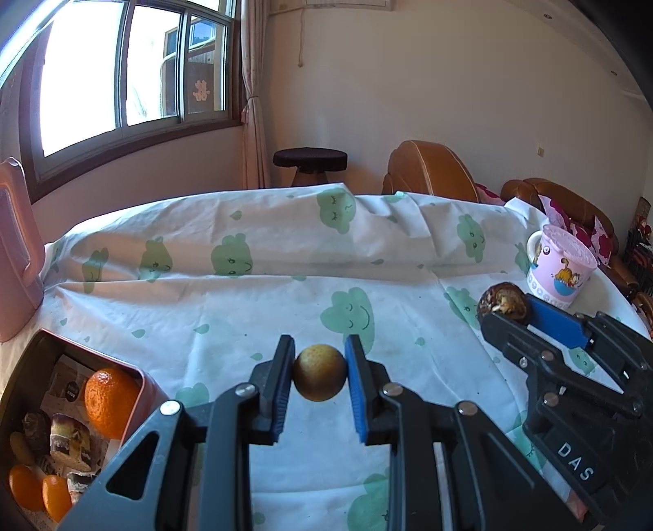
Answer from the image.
Question: I'd like the distance from the camera to the cloud-print tablecloth at [229, 311].
Answer: Around 203 mm

Question: I'd like the distance from the camera to the spot at pixel [170, 135].
Answer: Around 1098 mm

Question: I'd like the distance from the camera to the pink-rimmed tin at [139, 378].
Answer: Around 106 mm

Question: I'd like the distance from the camera to the small round yellow-brown fruit at [319, 378].
Answer: Around 100 mm

Question: I'd like the distance from the camera to the spot at pixel [144, 163].
Answer: Around 985 mm

Question: I'd like the distance from the camera to the spot at pixel [230, 110].
Answer: Around 1646 mm

Question: From where this photo was taken, how far away is the spot at pixel [336, 72]?
Answer: Around 1656 mm

Question: What's the distance from my viewpoint to the spot at pixel [458, 151]?
Answer: Around 1848 mm

